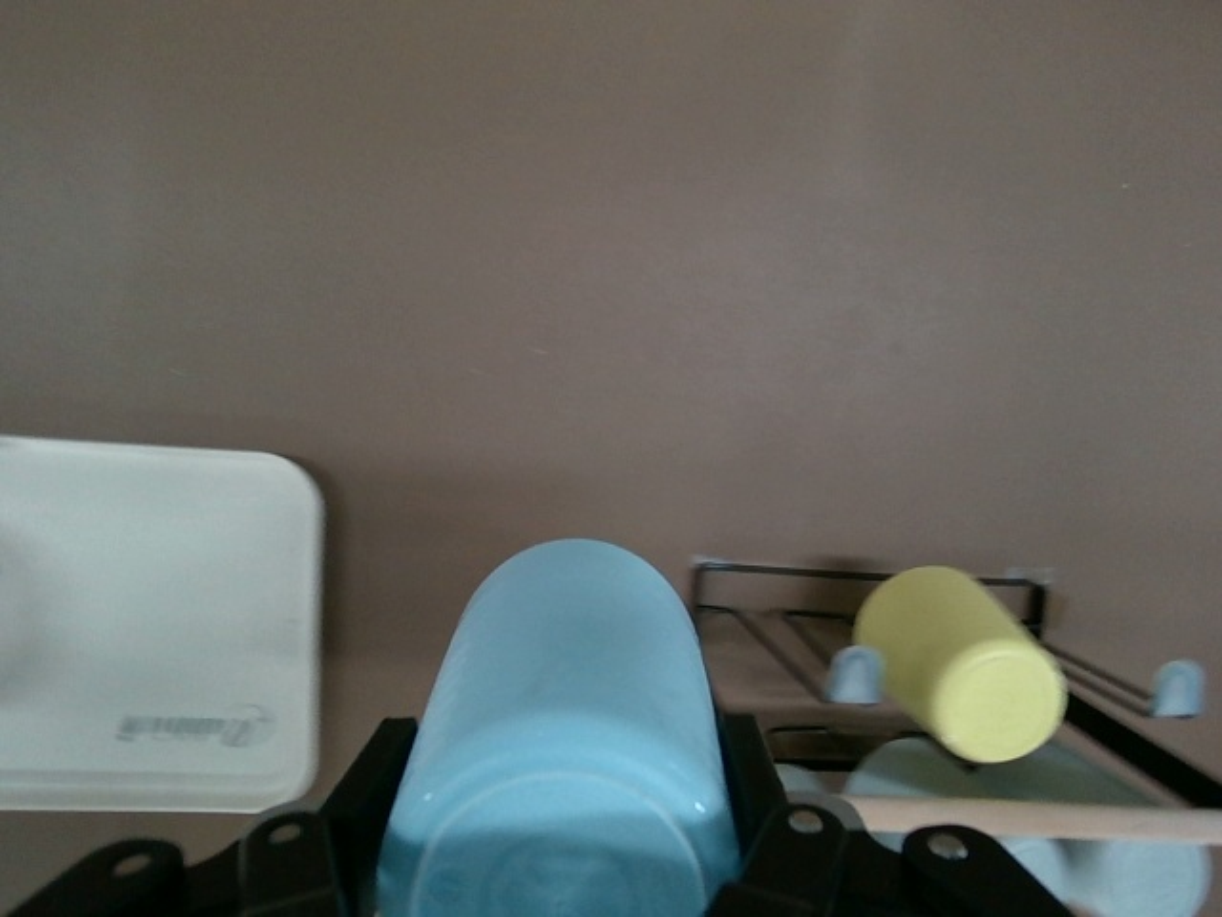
A robot ignoring depth compares the image sizes of the light blue cup at (562, 791) and the yellow cup at (965, 669). Would it underestimate or overestimate the true size of the yellow cup at (965, 669) relative to the light blue cup at (562, 791)?
a: underestimate b: overestimate

a

For which would a laser rangefinder at the camera measure a shorter light flight time: the yellow cup at (965, 669) or the light blue cup at (562, 791)?
a: the yellow cup b: the light blue cup

b

If this photo were turned upside down, would the light blue cup at (562, 791) show up to the right or left of the yellow cup at (965, 669)?
a: right b: left

a

Would moving the yellow cup at (965, 669) rightward in the camera view bring it horizontally closer to the light blue cup at (562, 791)?
a: yes b: no

b

